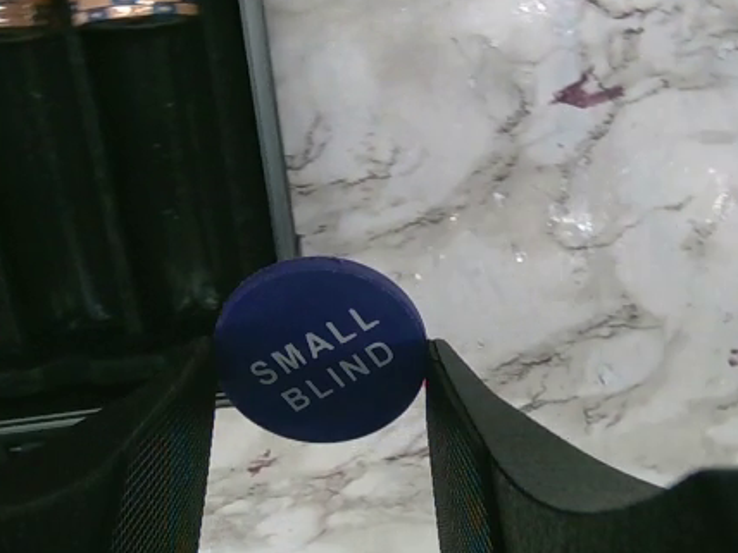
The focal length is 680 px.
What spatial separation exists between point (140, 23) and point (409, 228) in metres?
0.123

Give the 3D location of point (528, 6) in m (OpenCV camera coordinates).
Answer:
(0.059, -0.100, 0.249)

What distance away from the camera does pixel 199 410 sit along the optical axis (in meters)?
0.122

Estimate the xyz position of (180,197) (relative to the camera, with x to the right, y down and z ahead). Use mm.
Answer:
(-70, -30, 249)

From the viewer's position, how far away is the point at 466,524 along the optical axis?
0.092 metres

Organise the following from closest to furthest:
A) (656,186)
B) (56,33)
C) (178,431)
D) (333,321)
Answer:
(178,431)
(333,321)
(56,33)
(656,186)

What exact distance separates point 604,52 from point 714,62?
0.146 ft

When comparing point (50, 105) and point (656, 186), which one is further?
point (656, 186)

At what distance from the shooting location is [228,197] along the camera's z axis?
22.6 centimetres

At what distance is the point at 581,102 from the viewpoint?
0.261 m

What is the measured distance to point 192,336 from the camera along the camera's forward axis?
9.56 inches

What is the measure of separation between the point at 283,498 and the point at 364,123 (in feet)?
0.551

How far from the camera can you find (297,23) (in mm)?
244

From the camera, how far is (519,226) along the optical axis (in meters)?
0.274

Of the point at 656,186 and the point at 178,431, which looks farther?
the point at 656,186

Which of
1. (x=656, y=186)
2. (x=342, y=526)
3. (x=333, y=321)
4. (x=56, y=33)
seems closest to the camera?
(x=333, y=321)

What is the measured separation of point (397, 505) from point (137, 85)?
0.209m

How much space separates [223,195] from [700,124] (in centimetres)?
18.8

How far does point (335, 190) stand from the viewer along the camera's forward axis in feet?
0.863

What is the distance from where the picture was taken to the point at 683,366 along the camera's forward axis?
0.979 ft

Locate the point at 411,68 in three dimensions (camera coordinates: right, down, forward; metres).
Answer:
(0.016, -0.078, 0.252)

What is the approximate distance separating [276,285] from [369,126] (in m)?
0.134

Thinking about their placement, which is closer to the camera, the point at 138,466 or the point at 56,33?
the point at 138,466
